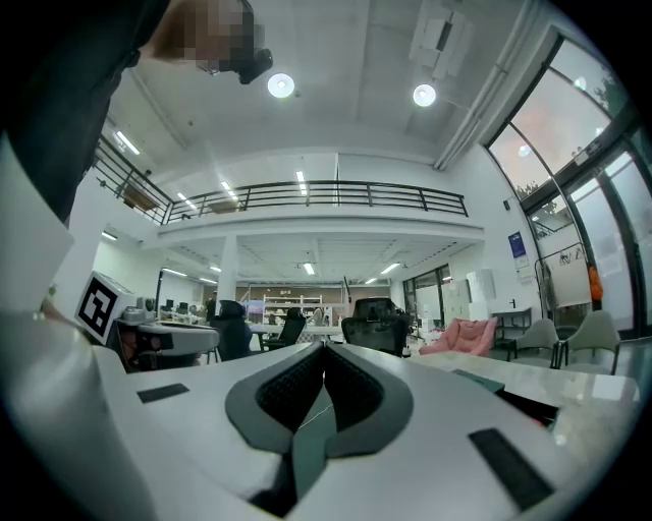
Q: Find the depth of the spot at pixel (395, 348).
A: 1.07m
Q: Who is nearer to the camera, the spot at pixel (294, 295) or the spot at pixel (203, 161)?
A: the spot at pixel (203, 161)
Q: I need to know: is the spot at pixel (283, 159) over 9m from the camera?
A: no
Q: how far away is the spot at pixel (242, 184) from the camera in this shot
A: 5.05m
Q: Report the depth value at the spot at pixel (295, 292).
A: 6.08m
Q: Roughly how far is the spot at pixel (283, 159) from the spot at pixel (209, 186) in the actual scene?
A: 3.33m
